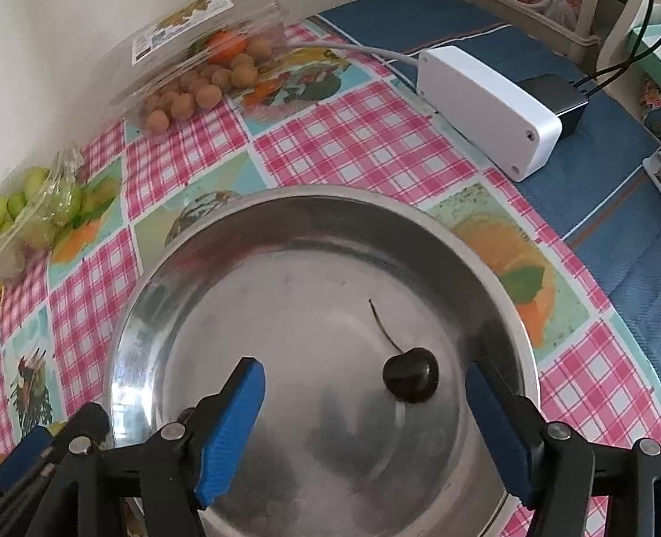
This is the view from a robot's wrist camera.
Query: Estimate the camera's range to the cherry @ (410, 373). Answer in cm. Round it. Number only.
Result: 15
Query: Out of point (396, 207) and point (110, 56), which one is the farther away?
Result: point (110, 56)
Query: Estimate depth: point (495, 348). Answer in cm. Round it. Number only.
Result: 14
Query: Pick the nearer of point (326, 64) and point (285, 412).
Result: point (285, 412)
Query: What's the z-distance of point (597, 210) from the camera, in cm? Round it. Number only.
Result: 18
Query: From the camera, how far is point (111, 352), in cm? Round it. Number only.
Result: 18
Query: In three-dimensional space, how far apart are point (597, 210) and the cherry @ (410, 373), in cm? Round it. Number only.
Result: 18
